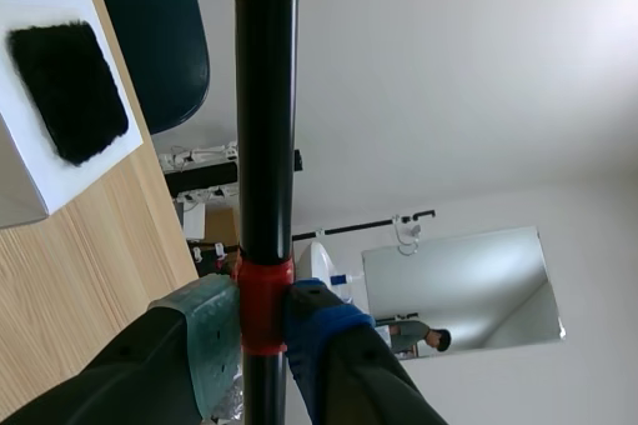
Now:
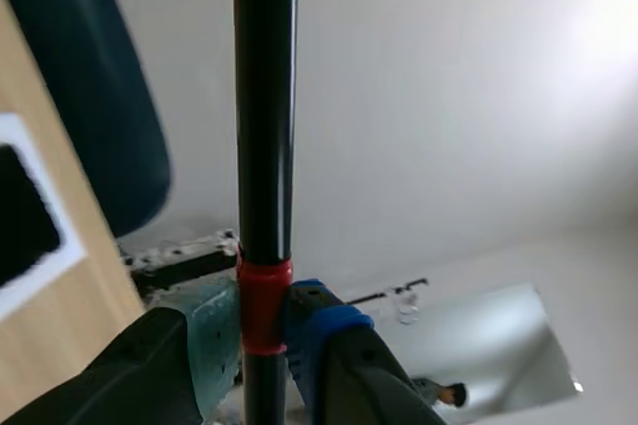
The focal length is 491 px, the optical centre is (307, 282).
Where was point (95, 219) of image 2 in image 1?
[134, 111]
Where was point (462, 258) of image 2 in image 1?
[470, 195]
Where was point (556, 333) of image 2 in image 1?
[550, 279]
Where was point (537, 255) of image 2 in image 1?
[544, 201]
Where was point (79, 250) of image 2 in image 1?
[138, 137]
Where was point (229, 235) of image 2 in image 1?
hidden
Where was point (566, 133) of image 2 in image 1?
[597, 76]
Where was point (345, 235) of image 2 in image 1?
[357, 159]
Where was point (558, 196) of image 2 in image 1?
[576, 143]
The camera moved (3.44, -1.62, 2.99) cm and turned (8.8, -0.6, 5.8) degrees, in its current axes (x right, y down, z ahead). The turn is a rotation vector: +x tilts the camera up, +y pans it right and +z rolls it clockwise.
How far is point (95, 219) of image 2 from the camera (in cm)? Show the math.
In image 1: (134, 111)
Lens distortion: small
With the camera's turn undone = (134, 111) rotated by (-8.8, 0.6, -5.8) degrees = (134, 209)
Parallax in x = 134 - 95 = 39 px
Pixels from centre = 134 - 307 = -173 px
Depth = (focal length × move right - pixels from centre × move ahead) / parallax = (491 × 3.44 - (-173) × 2.99) / 39 = (1689.04 - (-517.27)) / 39 = 2206.31 / 39 = 56.6 cm
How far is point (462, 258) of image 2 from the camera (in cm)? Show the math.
In image 1: (470, 195)
Lens distortion: small
With the camera's turn undone = (470, 195) rotated by (-8.8, 0.6, -5.8) degrees = (467, 255)
Parallax in x = 467 - 462 = 5 px, too small to triangulate
Depth ≈ 265.0 cm
